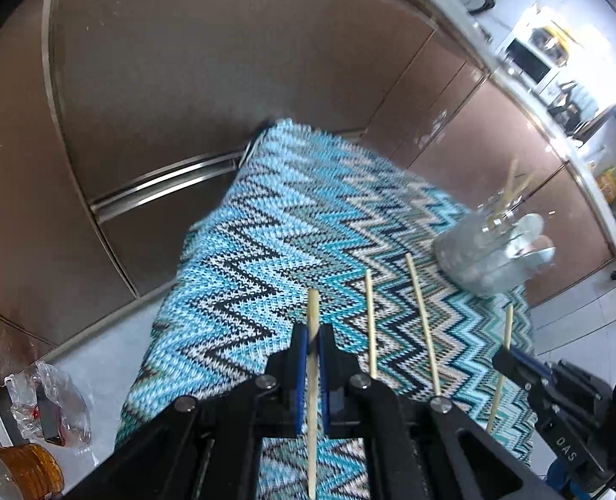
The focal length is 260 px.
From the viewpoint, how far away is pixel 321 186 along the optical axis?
1.063 feet

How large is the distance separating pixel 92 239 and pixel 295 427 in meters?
0.38

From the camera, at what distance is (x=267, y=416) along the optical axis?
0.219ft

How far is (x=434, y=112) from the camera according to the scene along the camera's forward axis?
71.9cm

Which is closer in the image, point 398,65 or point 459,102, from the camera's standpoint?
point 398,65

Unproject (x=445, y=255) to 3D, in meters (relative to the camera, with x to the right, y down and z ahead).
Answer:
(0.187, 0.006, 0.320)

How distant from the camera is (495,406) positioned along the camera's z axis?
5.56 inches

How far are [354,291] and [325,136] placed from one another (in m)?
0.26

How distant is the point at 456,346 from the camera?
0.905 feet

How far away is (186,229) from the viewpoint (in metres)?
0.43

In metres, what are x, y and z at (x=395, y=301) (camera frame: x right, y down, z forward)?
(0.097, 0.056, 0.275)

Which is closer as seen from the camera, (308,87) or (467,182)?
(308,87)

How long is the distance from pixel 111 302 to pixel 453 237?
630mm

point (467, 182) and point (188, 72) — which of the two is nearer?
point (188, 72)

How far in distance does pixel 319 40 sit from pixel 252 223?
0.834ft

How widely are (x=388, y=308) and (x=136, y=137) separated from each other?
33.9cm

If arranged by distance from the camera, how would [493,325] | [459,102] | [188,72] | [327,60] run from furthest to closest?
[459,102]
[493,325]
[327,60]
[188,72]

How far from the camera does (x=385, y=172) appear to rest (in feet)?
1.29

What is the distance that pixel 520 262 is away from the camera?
0.853 ft

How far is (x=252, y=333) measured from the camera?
206 millimetres

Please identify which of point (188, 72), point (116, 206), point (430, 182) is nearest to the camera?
point (188, 72)

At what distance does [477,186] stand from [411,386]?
0.99m

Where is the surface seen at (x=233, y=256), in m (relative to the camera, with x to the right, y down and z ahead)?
(-0.069, 0.005, 0.234)
